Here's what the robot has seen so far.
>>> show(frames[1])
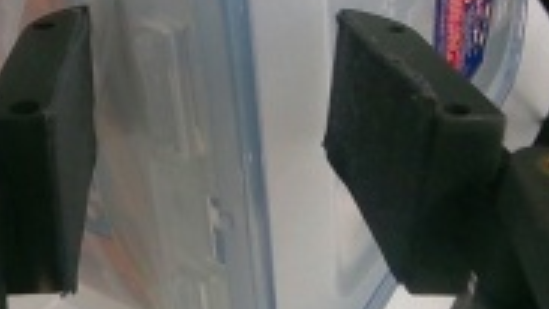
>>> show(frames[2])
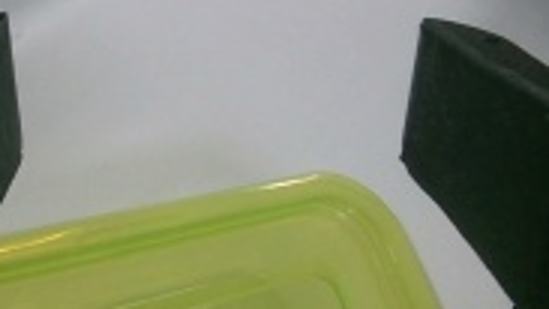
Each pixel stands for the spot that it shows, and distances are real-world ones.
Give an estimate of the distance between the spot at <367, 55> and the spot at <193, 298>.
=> 13.7 centimeters
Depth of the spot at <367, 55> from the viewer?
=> 28.8 centimeters
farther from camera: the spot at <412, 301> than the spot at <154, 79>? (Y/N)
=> N
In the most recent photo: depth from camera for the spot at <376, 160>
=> 26.5 centimeters
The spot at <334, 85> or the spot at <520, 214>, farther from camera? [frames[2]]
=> the spot at <334, 85>
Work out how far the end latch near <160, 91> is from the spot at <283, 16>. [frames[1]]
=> 2.5 centimeters
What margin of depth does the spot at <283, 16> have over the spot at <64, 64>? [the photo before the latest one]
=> 2.2 centimeters
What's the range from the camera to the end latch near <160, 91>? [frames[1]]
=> 11.1 centimeters
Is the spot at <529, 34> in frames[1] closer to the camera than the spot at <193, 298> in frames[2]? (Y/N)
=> N
